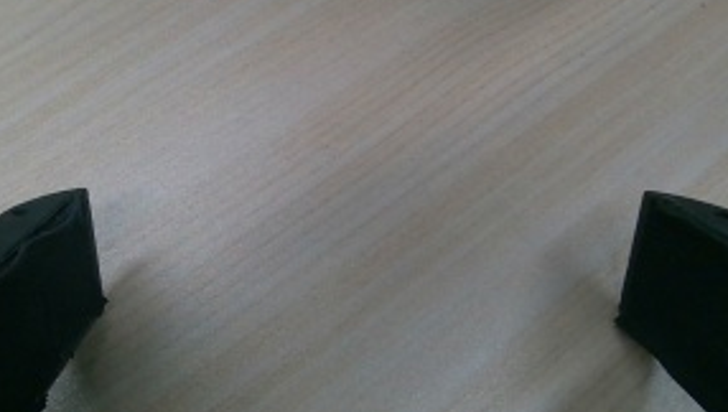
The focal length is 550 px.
Query: What's the depth of the surface at column 189, row 247 in this frame in cm? No need to be exact.
Result: 10 cm
Query: What's the depth of the surface at column 502, row 352 in this frame in cm? No need to be exact.
Result: 10 cm
Query: What's the depth of the surface at column 14, row 120 in this frame in cm? No need to be exact.
Result: 11 cm
Query: What's the depth of the surface at column 612, row 311 in this frame in cm? No need to be exact.
Result: 11 cm
